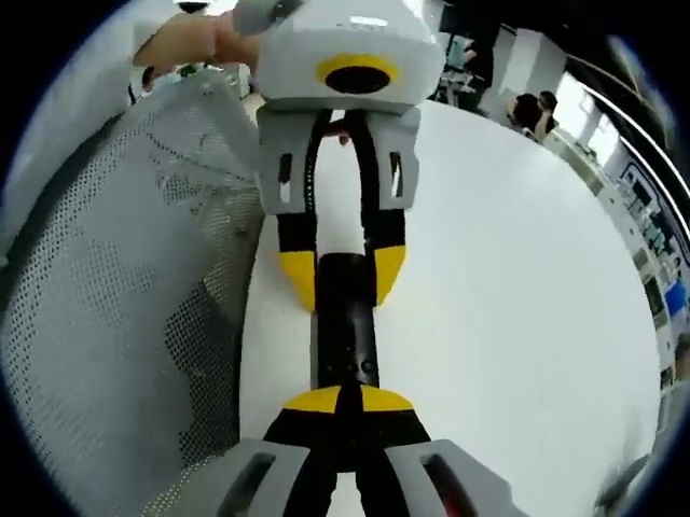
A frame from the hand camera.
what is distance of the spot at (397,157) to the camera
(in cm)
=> 11.9 cm.
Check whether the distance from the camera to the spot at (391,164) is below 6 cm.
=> Nope.
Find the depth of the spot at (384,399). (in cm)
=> 8.9 cm.
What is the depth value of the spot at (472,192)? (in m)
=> 0.263 m.
